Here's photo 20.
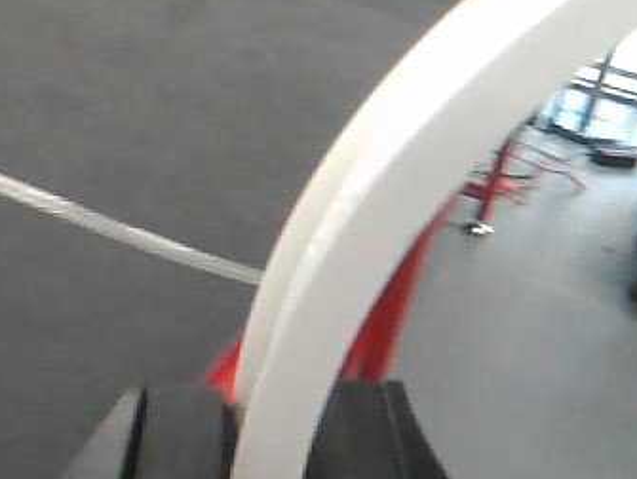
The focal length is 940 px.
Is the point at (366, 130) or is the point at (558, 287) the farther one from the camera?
The point at (558, 287), by depth.

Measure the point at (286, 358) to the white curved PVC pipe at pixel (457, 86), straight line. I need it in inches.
roughly 1.2in

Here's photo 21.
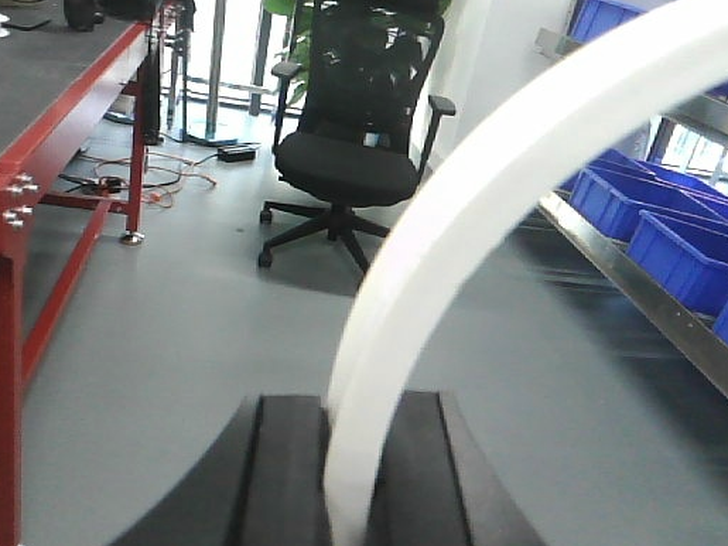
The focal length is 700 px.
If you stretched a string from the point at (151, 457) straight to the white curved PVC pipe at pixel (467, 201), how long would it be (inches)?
Close to 62.9in.

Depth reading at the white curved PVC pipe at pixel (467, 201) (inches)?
Close to 3.1in.

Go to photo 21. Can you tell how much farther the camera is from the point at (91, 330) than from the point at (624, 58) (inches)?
71.2in behind.

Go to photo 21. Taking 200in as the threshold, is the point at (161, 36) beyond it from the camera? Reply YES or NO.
NO

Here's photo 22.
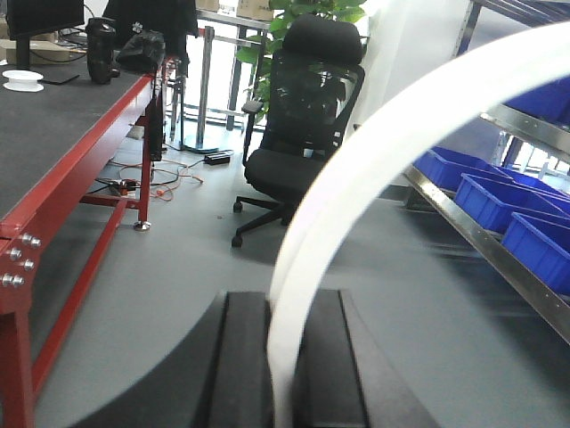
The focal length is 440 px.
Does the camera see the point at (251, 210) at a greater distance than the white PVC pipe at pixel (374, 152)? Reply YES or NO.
YES

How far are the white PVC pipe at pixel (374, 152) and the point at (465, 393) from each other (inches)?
69.7in

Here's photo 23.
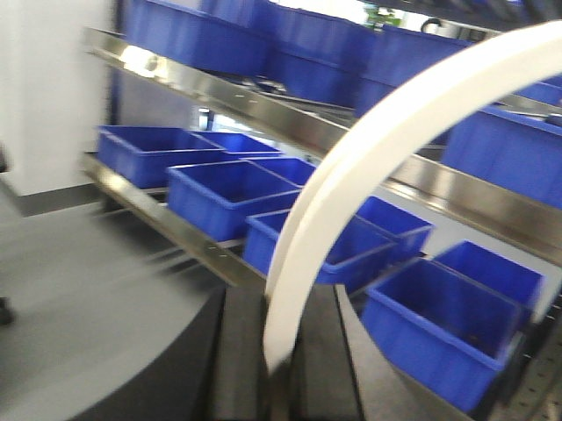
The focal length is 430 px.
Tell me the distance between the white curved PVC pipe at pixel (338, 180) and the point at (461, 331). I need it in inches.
approx 61.5in

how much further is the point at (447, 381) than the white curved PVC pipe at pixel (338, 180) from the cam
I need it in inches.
Estimated 40.1in.

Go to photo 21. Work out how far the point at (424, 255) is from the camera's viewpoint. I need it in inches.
Estimated at 3.1in.

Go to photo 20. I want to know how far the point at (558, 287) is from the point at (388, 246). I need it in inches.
97.8in

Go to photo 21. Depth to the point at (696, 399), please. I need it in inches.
It's 88.0in away.

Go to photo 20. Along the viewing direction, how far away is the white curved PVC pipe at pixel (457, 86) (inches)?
Roughly 3.5in from the viewpoint.

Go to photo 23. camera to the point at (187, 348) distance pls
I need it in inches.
The camera is 3.3in from the point at (187, 348).

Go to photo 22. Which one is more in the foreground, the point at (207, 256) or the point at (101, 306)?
Should be the point at (101, 306).

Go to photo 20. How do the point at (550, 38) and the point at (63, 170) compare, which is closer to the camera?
Looks like the point at (550, 38).

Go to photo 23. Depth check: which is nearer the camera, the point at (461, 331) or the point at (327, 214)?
The point at (327, 214), I think.

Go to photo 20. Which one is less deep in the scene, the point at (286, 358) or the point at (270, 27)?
The point at (286, 358).

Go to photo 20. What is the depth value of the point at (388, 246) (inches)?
That's 3.6in.

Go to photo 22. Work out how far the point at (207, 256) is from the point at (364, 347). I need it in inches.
Somewhere around 77.4in.

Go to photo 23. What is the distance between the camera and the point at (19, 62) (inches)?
It's roughly 68.0in from the lens.

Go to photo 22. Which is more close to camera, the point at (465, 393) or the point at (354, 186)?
The closer one is the point at (354, 186).

